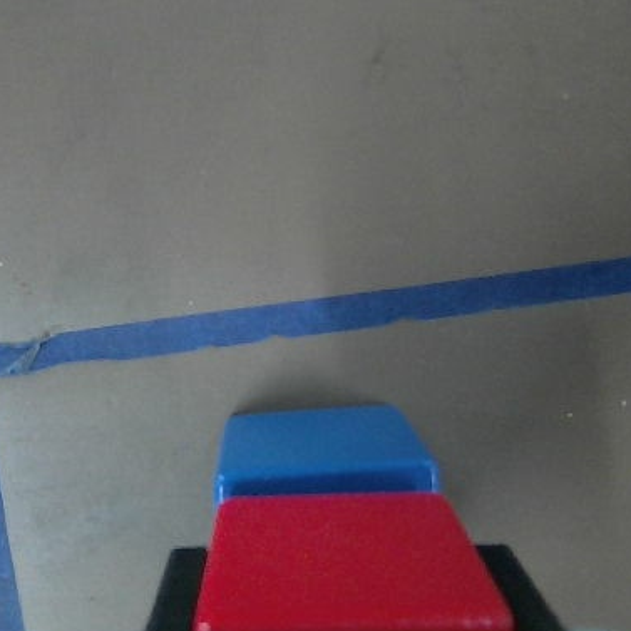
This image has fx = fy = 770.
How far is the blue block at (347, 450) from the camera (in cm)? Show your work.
Real span: about 4.8 cm
Opposite edges: (218, 461), (423, 445)
Apparent span = sqrt((423 - 218)^2 + (461 - 445)^2) = 206 px
Distance from the camera = focal length * real span / apparent span = 770 * 4.8 / 206 = 17.9 cm
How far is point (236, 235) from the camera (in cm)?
21.1
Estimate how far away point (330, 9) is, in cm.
20.4
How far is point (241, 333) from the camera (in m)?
0.215
